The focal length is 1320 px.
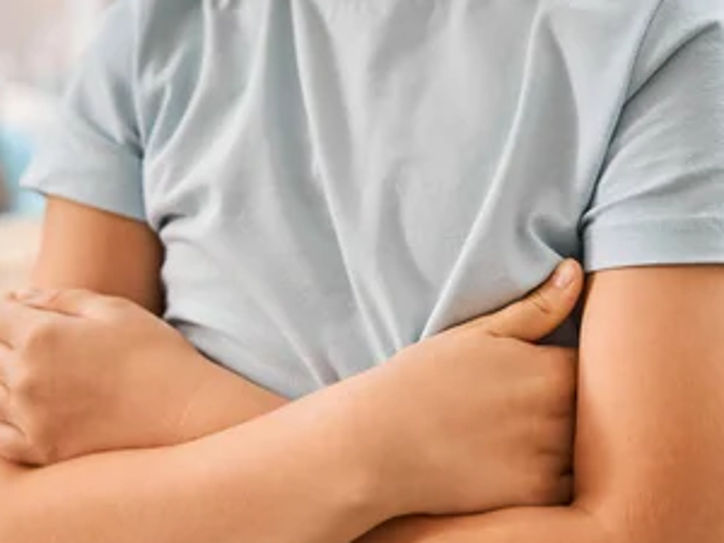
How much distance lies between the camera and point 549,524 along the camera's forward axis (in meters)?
0.61

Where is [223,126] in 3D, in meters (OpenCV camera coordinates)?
(-0.08, -0.08, 0.71)

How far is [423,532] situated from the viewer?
62cm

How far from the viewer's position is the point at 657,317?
23.7 inches

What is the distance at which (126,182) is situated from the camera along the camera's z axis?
2.42ft

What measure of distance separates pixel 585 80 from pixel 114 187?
0.27m

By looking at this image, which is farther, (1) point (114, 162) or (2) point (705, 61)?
(1) point (114, 162)

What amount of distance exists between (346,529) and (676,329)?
18cm

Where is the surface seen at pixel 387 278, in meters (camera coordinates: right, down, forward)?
(0.01, 0.00, 0.65)

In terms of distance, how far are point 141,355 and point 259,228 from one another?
9cm

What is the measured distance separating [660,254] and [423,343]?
12cm

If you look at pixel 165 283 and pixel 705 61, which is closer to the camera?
pixel 705 61

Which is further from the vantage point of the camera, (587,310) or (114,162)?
(114,162)

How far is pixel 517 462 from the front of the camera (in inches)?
24.6

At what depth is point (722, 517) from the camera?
0.60m

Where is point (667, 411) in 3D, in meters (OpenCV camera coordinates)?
(0.14, 0.06, 0.60)

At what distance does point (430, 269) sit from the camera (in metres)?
0.65

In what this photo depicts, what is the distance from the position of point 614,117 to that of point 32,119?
7.87 feet

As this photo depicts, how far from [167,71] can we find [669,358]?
320 mm

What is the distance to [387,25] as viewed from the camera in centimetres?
69

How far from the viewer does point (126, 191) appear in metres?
0.74
